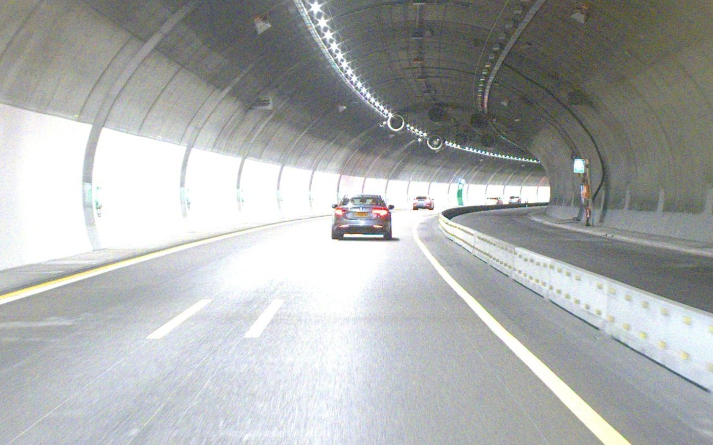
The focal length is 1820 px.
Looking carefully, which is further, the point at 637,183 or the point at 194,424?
the point at 637,183

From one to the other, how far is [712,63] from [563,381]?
117ft

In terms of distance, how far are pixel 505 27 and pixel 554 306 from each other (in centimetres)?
4835

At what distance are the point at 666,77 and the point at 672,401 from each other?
148 ft

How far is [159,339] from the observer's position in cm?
1799

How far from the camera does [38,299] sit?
24.6 m

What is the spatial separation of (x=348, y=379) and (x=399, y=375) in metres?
0.48

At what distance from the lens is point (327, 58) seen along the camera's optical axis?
75837 millimetres

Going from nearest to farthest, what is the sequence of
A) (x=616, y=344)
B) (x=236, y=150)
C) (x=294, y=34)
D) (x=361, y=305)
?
(x=616, y=344) → (x=361, y=305) → (x=294, y=34) → (x=236, y=150)

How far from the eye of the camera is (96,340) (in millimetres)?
17874

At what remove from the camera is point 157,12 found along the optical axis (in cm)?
3979

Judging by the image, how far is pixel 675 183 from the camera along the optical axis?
64.9 meters

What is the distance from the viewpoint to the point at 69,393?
13.4 m

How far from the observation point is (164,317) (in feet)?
69.9

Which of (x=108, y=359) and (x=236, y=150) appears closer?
(x=108, y=359)

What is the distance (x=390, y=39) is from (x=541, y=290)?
52103mm

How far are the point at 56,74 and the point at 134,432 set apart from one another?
2442 cm

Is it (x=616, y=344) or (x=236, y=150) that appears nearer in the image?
(x=616, y=344)

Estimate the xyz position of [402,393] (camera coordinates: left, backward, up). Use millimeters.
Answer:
(-338, -13367, -1254)

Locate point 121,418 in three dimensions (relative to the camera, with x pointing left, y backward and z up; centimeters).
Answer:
(154, -1193, -128)

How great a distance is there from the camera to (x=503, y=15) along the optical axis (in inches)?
2599

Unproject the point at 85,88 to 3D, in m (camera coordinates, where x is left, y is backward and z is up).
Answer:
(5.74, -38.48, 2.82)

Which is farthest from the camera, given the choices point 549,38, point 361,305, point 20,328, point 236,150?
point 236,150
